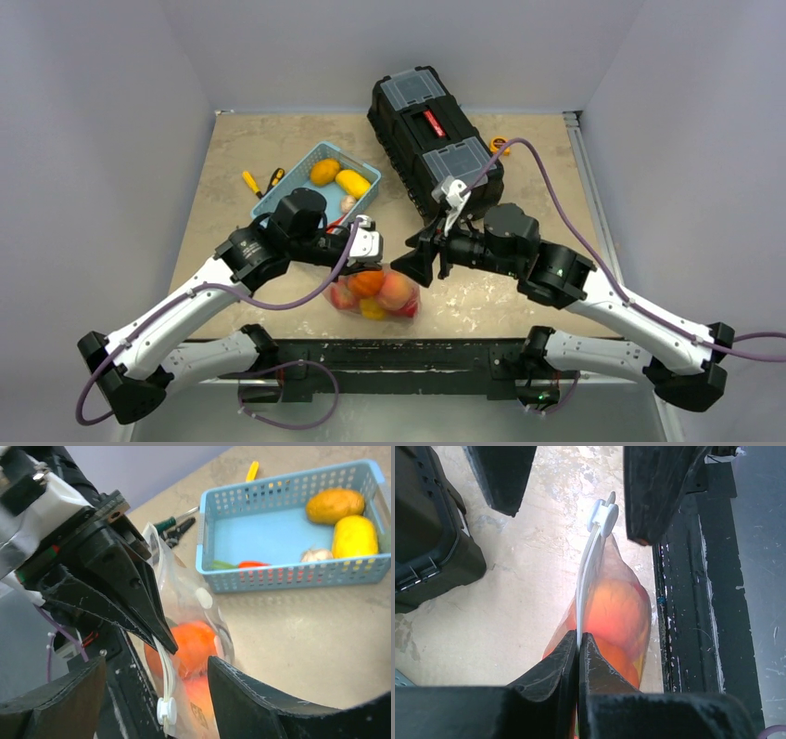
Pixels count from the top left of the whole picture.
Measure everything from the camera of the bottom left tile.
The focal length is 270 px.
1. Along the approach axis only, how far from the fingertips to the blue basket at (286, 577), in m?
0.250 meters
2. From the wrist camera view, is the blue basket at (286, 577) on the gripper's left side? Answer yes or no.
no
